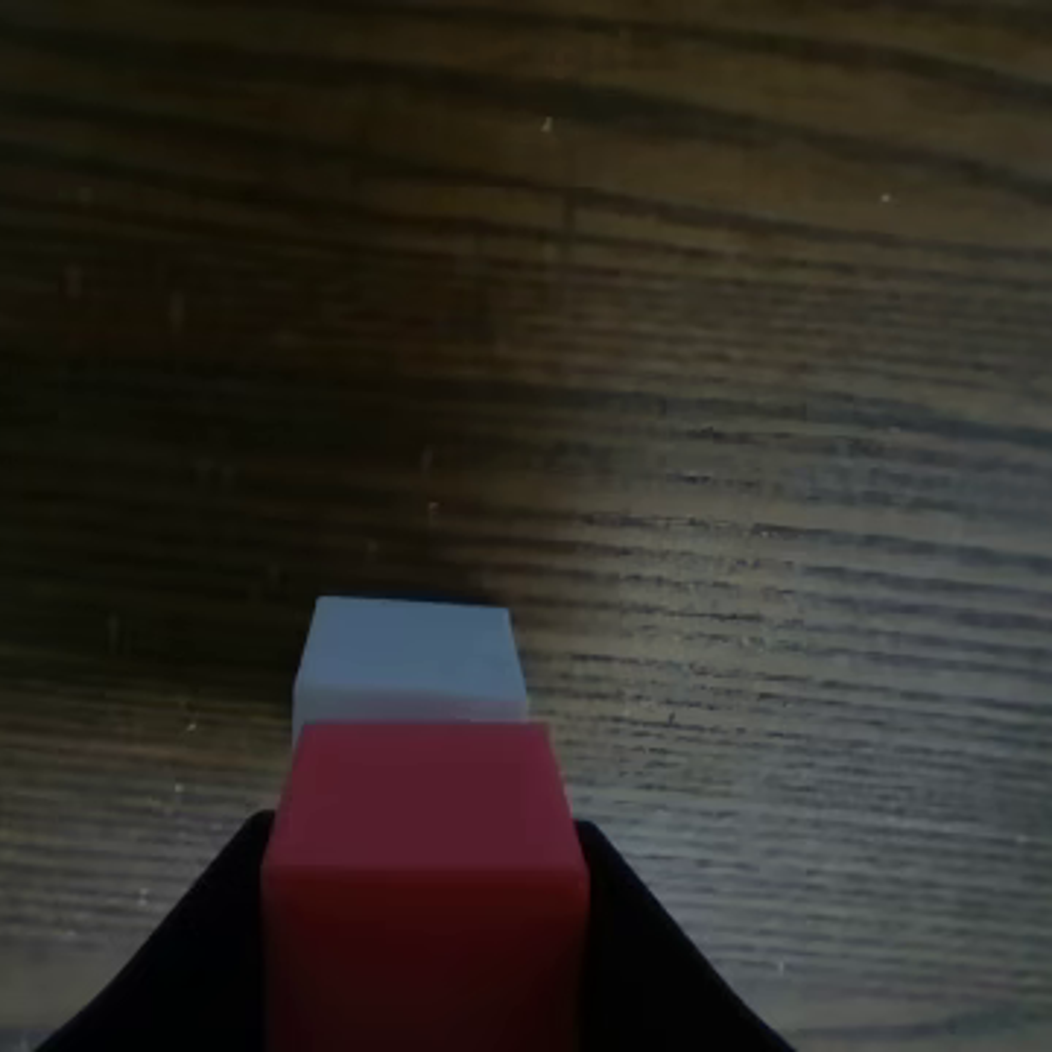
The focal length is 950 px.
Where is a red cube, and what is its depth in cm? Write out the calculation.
Position in the image: (422, 860)
Edges: (264, 886), (588, 886)
Span in the image = 588 - 264 = 324 px
Real span: about 2.7 cm
Distance from the camera = focal length * real span / span in the image = 950 * 2.7 / 324 = 7.9 cm
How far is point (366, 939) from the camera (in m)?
0.077
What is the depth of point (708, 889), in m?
0.142
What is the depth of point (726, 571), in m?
0.127
